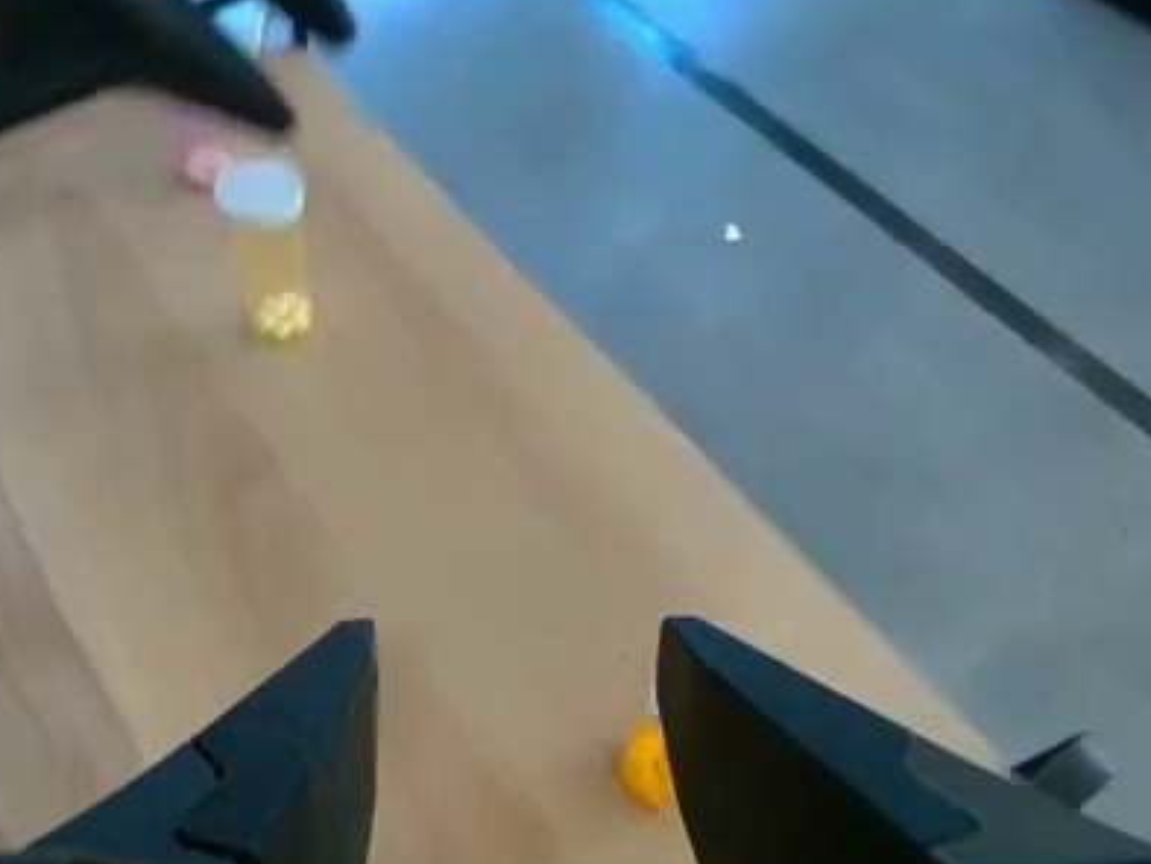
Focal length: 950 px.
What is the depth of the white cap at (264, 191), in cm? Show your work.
Real size ≈ 2.6 cm
Edges: (215, 191), (303, 191)
Size in the image = 303 - 215 = 88 px
Distance = focal length * real size / size in the image = 950 * 2.6 / 88 = 28.1 cm
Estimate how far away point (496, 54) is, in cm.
199.9
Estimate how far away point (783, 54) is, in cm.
201.4
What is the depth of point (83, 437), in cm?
31.0
